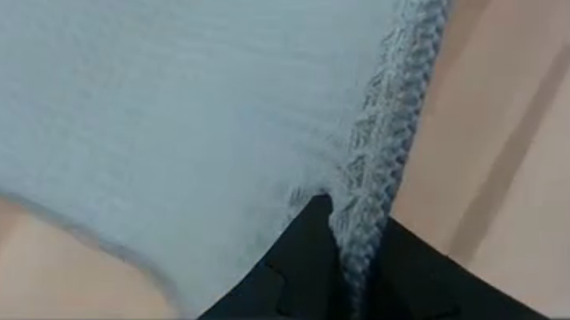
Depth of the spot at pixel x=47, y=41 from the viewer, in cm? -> ~23.2 cm.
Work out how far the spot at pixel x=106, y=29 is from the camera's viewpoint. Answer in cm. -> ~23.5 cm.
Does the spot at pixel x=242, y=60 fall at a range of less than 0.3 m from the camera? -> Yes.
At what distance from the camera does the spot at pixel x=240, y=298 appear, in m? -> ~0.065 m.
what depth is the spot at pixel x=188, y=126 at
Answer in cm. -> ~24.0 cm.
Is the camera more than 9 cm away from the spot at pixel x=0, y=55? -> Yes.
